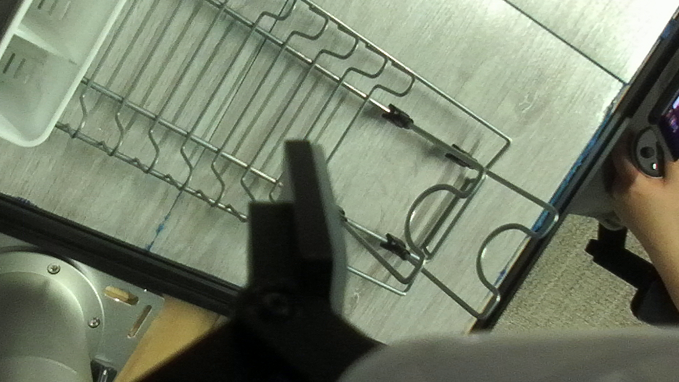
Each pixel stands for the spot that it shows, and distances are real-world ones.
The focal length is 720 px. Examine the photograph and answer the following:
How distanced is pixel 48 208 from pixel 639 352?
0.472 metres

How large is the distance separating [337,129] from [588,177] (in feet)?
0.772

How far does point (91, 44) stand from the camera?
380 millimetres

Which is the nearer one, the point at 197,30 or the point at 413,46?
the point at 197,30

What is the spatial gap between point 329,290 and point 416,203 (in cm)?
49.9

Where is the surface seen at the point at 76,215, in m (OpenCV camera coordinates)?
(-0.189, 0.018, 0.502)

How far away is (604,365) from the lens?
83 mm

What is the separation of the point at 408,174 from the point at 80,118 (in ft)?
0.859

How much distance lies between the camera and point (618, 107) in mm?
651

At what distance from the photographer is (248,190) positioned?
54.5 centimetres

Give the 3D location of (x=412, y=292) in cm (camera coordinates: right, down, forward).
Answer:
(6.0, 8.6, 63.7)

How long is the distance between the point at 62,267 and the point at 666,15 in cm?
52.6

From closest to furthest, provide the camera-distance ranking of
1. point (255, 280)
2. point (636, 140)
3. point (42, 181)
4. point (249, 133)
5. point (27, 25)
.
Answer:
1. point (255, 280)
2. point (27, 25)
3. point (42, 181)
4. point (249, 133)
5. point (636, 140)

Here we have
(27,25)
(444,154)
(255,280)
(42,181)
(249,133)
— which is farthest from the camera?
(444,154)

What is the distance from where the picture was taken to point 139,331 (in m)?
0.553

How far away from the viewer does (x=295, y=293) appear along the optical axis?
0.109 meters

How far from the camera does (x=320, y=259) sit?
4.36 inches

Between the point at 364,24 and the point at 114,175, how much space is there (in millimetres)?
212

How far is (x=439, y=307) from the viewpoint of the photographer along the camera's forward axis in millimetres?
654

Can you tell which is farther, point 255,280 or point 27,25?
point 27,25

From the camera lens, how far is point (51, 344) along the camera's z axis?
0.401 m

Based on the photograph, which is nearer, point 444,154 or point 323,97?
point 323,97

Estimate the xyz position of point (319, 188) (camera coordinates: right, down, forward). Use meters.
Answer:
(-0.004, 0.000, 0.127)
